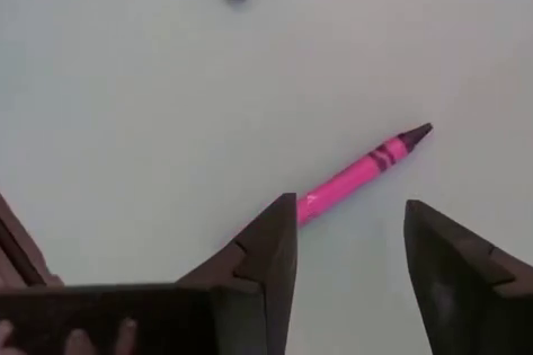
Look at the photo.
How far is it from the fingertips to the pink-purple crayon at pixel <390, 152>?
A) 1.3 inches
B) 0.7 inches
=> A)
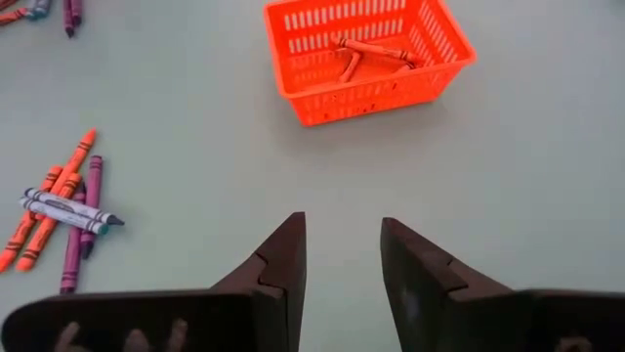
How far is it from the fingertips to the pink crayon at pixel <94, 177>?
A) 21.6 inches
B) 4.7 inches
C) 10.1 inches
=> C)
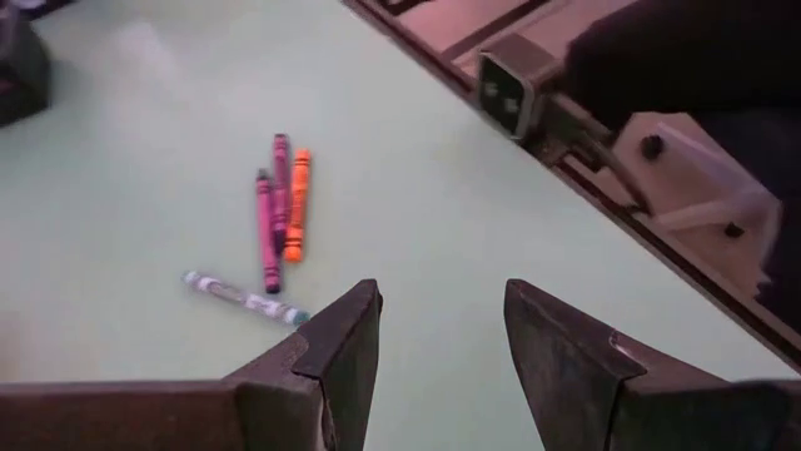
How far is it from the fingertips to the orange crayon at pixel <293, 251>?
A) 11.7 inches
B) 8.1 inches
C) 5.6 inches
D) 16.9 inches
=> C)
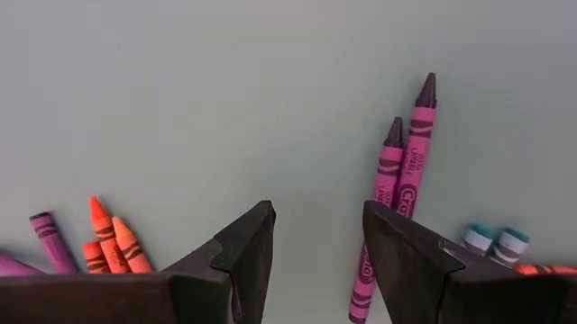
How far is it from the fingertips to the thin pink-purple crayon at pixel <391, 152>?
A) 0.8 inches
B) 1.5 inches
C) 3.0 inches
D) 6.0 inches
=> B)
